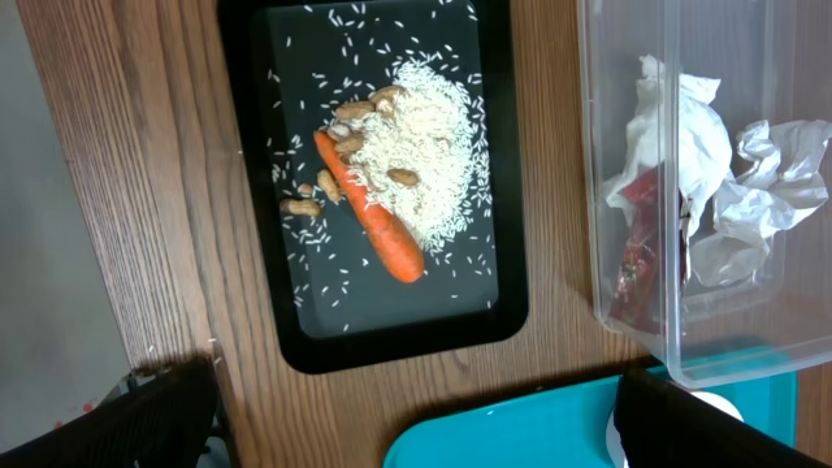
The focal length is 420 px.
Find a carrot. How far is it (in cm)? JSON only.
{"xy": [397, 248], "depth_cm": 31.2}
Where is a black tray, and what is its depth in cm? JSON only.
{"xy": [394, 320], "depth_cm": 34.7}
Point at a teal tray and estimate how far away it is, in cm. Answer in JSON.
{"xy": [538, 429], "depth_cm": 39.0}
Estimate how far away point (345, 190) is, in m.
0.302
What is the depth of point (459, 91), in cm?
31.9
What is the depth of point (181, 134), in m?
0.293
